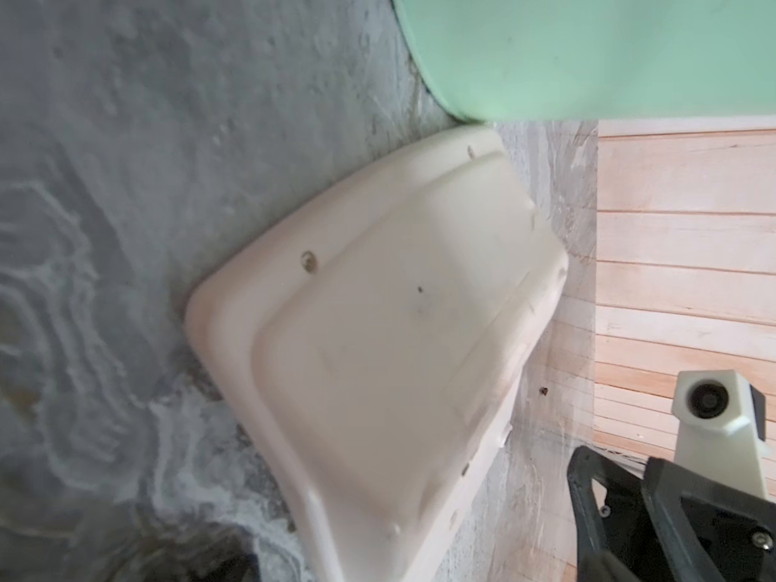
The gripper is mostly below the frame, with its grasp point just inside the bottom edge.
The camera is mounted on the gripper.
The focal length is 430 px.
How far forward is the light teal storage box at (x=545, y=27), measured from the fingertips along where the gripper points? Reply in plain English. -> The fingertips would come level with the light teal storage box after a forward move of 4.3 cm.
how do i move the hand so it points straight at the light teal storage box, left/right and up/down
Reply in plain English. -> Getting the TCP in line with the light teal storage box takes 2.6 cm right and 10.0 cm up.
